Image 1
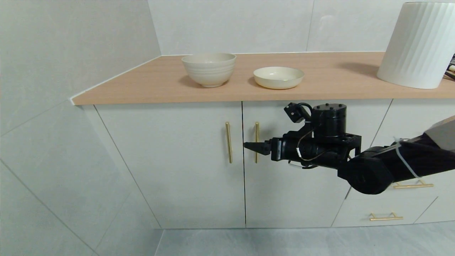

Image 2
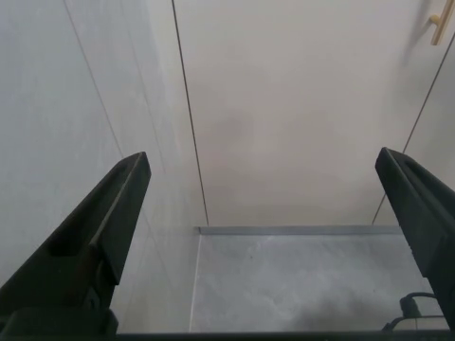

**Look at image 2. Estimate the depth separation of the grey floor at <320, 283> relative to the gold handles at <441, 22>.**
34.6 cm

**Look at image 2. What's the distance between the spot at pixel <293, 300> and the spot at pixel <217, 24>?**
61.0 cm

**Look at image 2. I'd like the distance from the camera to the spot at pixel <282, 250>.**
81.2 cm

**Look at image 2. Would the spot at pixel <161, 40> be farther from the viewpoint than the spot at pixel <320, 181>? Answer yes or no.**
No

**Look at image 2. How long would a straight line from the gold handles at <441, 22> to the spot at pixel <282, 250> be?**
60.0 cm

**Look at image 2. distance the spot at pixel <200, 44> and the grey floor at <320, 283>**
61.1 cm

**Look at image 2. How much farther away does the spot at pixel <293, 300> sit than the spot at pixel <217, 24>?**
30.9 cm

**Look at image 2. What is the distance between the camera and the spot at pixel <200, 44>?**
42.7 cm

